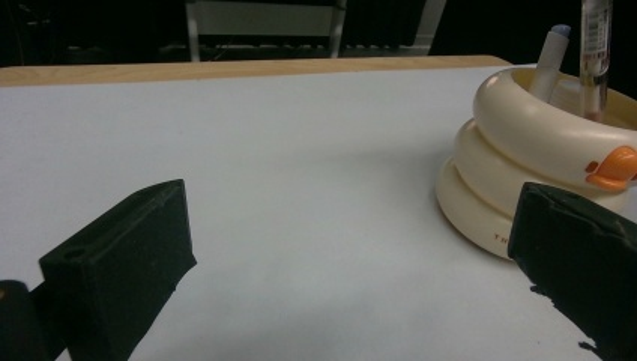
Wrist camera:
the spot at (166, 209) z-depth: 76 mm
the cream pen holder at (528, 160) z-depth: 173 mm
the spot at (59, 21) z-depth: 1500 mm
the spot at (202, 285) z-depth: 171 mm
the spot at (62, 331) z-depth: 58 mm
